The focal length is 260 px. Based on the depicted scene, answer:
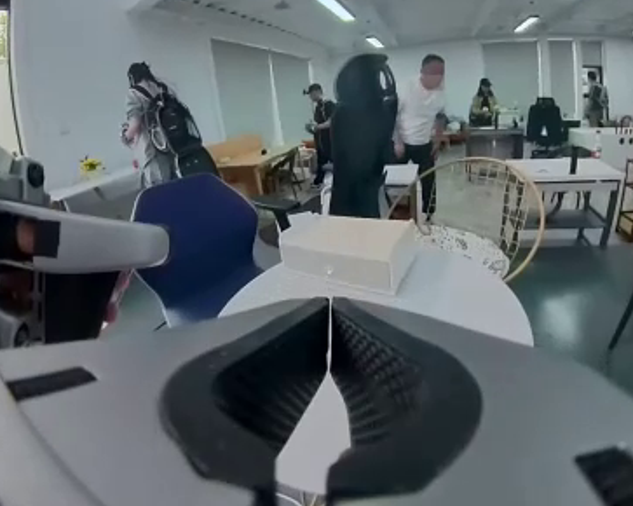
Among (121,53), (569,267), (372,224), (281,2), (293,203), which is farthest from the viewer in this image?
(281,2)

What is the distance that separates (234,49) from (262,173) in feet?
6.73

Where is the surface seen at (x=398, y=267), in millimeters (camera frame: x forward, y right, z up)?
(448, 138, -29)

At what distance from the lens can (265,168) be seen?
3660mm

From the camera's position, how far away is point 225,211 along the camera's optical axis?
3.044 feet

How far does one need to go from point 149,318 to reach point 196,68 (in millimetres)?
2978

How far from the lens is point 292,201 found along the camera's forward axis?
101.6 cm

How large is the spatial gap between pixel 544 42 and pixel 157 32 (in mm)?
7071

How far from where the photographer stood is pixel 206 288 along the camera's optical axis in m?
0.95

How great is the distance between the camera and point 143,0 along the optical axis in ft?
5.03

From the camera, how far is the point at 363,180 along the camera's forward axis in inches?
38.41

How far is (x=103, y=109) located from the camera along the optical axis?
1921 mm

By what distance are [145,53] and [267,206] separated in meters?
2.75

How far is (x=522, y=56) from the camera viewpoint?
3552 millimetres

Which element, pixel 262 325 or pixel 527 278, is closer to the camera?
pixel 262 325

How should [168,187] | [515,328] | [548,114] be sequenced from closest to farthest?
[515,328] < [168,187] < [548,114]

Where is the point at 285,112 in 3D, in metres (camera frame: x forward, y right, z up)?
(4.645, -0.661, 2.707)

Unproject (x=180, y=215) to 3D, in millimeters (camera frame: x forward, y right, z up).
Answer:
(851, -463, 108)

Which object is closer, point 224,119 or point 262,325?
point 262,325

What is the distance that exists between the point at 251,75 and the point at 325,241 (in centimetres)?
437.6

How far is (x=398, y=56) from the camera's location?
4544 millimetres

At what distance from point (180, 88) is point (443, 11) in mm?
4536

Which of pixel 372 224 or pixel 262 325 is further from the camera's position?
pixel 372 224
